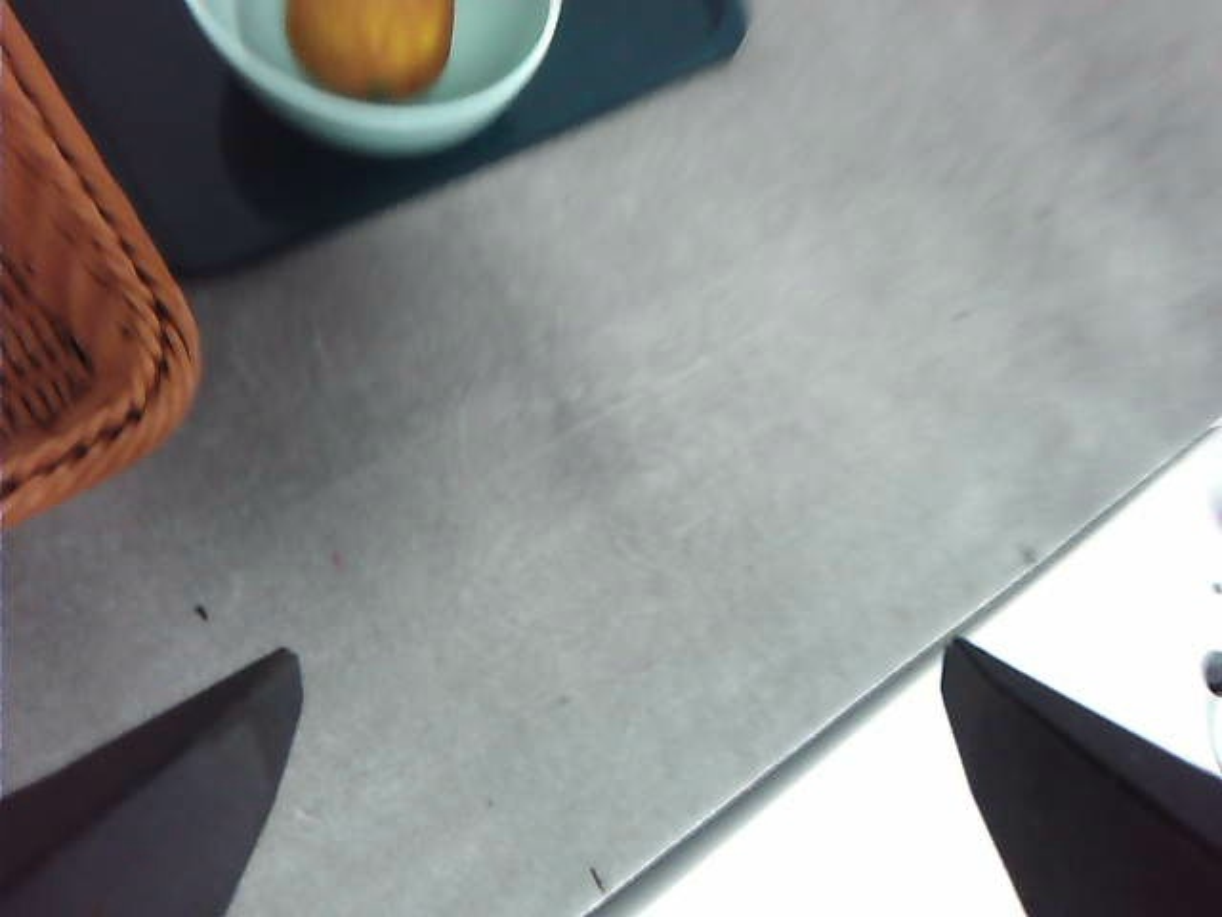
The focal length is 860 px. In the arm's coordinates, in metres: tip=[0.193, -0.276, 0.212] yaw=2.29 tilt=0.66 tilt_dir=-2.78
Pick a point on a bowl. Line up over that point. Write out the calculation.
Bowl: pixel (503, 37)
Spot straight below the gripper: (483, 680)
Gap right in the image ≈ -0.004 m
Gap up in the image ≈ 0.226 m
Image right, in the arm's axes = (cos(yaw), sin(yaw)) = (cos(2.29), sin(2.29)) = (-0.659, 0.752)
Image up, in the arm's axes = (-sin(yaw), cos(yaw)) = (-0.752, -0.659)
Move = gap right · image right + gap up · image up = -0.004 · (-0.659, 0.752) + 0.226 · (-0.752, -0.659) = (-0.167, -0.152) m
Target = tip + move = (0.193, -0.276) + (-0.167, -0.152) = (0.026, -0.428) m
Distance to move = √((-0.167)² + (-0.152)²) = 0.226 m
Lined up to begin with (within 0.02 m)? 0.226 ≥ 0.02, so no
